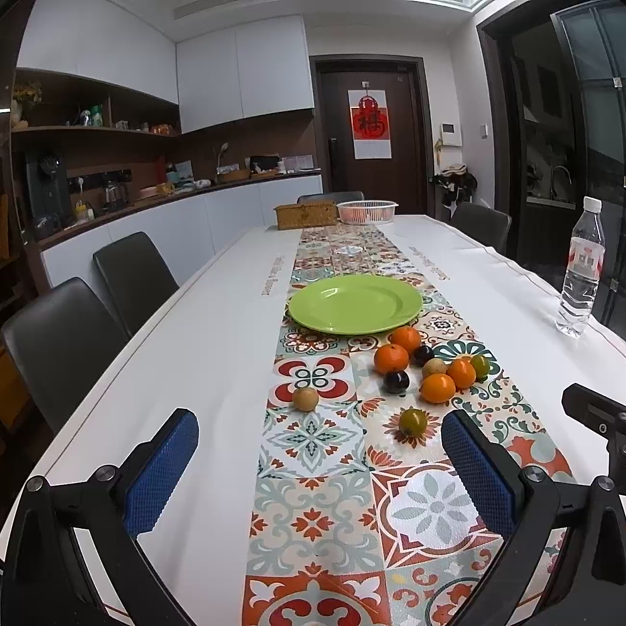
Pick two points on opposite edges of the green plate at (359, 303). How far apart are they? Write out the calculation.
Physical span: about 21.5 cm
Opposite edges: (289, 304), (422, 304)
Span in pixels = 422 - 289 = 133 px
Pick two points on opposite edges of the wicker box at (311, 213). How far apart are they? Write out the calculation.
Physical span: about 25.4 cm
Opposite edges: (276, 217), (337, 211)
Span in pixels = sqrt((337 - 276)^2 + (217 - 211)^2) = 61 px
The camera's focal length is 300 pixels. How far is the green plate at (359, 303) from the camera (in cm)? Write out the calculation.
Depth = focal length * physical span / span in pixels = 300 * 21.5 / 133 = 48.5 cm
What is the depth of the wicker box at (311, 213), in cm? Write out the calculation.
Depth = focal length * physical span / span in pixels = 300 * 25.4 / 61 = 124.9 cm
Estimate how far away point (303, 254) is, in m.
0.834
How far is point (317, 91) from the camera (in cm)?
178.2
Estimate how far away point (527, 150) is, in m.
1.888
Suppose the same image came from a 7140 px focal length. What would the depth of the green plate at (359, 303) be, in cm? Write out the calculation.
Depth = focal length * physical span / span in pixels = 7140 * 21.5 / 133 = 1154.2 cm
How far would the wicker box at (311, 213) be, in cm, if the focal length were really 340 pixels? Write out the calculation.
Depth = focal length * physical span / span in pixels = 340 * 25.4 / 61 = 141.6 cm
